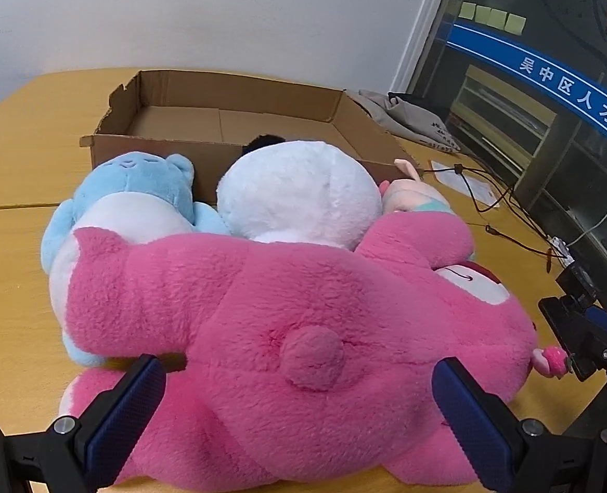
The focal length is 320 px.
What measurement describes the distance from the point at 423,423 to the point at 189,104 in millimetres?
647

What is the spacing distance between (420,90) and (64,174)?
1236 mm

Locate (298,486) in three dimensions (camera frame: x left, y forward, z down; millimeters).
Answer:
(3, 179, 167)

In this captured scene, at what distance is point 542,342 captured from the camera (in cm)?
36.3

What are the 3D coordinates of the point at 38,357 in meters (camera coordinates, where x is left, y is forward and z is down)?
(0.215, 0.183, 0.087)

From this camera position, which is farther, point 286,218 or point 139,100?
point 139,100

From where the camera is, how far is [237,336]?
137mm

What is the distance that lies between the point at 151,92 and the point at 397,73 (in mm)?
952

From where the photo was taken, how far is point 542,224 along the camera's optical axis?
0.725 metres

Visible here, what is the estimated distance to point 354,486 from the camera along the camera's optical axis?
0.187m

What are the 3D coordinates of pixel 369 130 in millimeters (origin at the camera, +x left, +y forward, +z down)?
(-127, 581, -223)

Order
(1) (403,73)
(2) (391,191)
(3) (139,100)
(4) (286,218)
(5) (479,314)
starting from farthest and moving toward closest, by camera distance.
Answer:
1. (1) (403,73)
2. (3) (139,100)
3. (2) (391,191)
4. (4) (286,218)
5. (5) (479,314)

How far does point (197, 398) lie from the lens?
0.143 metres

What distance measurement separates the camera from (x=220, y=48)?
2.865ft

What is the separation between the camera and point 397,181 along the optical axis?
1.281ft

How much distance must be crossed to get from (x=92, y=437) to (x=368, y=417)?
118 millimetres

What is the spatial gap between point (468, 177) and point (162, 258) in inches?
30.92

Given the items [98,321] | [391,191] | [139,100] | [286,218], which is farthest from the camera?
[139,100]

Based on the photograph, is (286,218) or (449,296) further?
(286,218)

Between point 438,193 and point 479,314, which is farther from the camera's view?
point 438,193

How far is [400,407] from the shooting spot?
0.465 ft

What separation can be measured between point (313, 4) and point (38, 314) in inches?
43.20

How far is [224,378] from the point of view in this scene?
134mm
